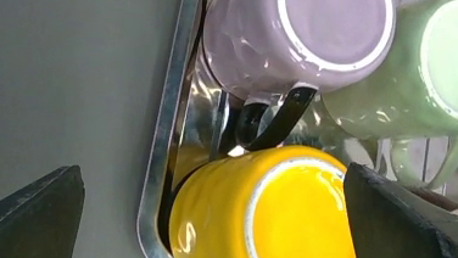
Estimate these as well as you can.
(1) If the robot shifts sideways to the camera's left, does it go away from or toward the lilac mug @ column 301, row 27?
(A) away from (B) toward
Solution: (A)
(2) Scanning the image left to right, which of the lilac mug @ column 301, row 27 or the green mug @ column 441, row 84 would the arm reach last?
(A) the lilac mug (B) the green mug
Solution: (B)
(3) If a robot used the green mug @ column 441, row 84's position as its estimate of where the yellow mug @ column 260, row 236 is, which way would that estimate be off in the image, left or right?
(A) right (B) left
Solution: (A)
